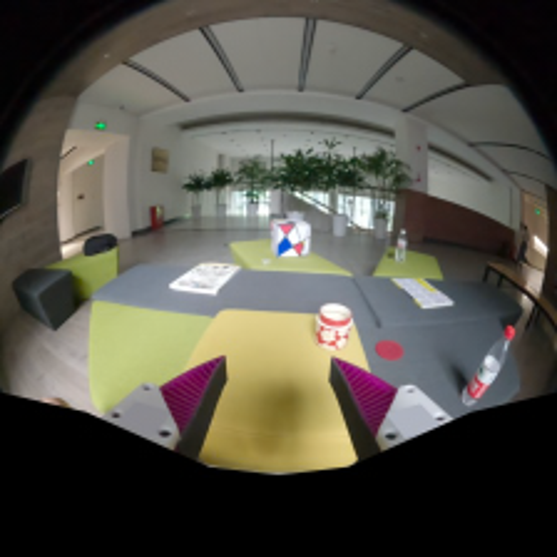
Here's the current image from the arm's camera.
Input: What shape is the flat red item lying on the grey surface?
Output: It is round, like a disc.
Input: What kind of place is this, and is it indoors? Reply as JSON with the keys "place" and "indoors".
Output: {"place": "lobby or lounge area", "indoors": true}
Input: Can you tell how far the small red-and-white cup @ 334,322 is from the camera?
Output: Estimated at 50 cm.
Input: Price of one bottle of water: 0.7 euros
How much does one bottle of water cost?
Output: One bottle of water costs 0.7 euros.
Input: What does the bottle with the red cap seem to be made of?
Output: Clear plastic
Input: is the spot @ 292,237 behind the table @ 274,411 depth-wise
Output: yes
